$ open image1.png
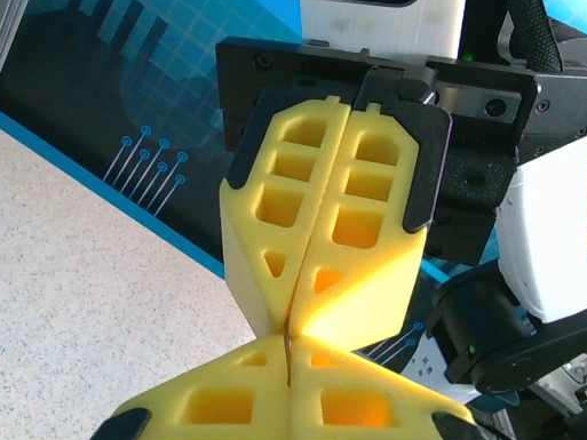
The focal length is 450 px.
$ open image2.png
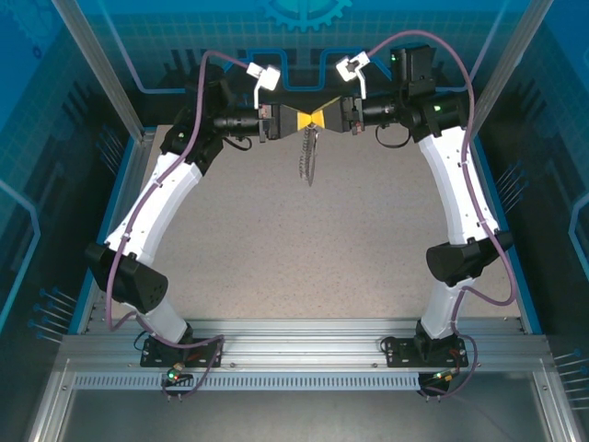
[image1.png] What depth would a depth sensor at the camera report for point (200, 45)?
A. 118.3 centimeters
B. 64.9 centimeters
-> B
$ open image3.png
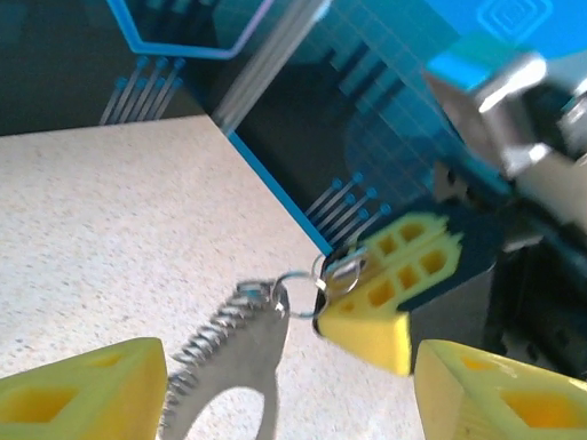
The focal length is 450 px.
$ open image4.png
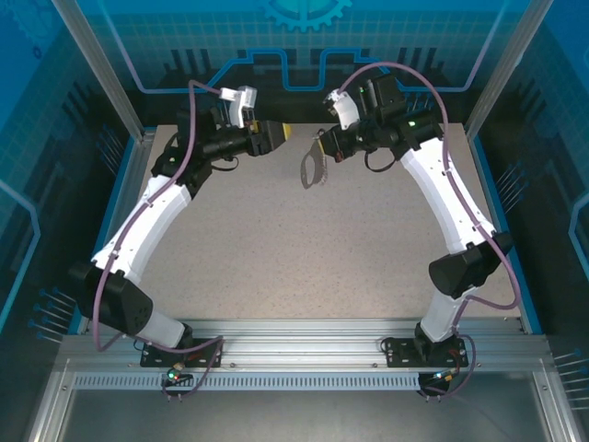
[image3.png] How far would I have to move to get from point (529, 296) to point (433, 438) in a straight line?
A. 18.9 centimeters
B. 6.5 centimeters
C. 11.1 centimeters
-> C
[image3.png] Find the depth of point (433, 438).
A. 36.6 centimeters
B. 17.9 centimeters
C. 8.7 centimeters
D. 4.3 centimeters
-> C
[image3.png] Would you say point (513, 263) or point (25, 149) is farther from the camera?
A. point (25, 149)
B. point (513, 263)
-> A
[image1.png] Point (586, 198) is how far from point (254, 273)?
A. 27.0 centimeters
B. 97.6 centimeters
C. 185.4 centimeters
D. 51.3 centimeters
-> A
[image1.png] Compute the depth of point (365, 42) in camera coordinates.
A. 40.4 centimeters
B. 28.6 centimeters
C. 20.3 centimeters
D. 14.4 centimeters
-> D
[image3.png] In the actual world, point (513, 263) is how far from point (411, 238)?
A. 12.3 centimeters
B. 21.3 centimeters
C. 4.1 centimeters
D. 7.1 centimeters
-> C
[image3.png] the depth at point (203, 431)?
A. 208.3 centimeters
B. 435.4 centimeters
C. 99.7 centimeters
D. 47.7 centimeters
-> D
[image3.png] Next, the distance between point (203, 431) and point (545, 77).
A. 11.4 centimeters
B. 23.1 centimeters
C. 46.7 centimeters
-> C
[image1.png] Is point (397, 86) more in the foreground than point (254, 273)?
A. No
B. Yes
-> A
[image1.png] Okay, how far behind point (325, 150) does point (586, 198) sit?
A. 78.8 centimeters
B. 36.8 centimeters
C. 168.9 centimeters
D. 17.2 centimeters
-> D
